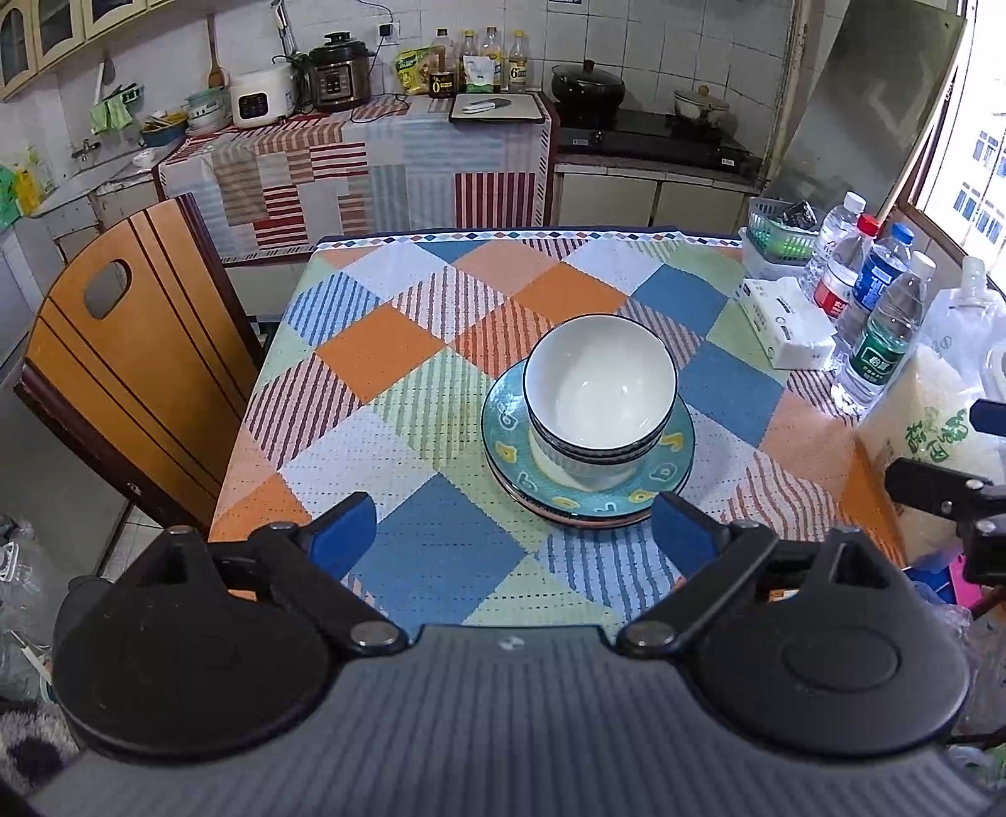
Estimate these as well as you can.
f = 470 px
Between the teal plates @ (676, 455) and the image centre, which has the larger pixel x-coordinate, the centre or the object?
the object

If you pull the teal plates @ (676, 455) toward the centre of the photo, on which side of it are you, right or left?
left

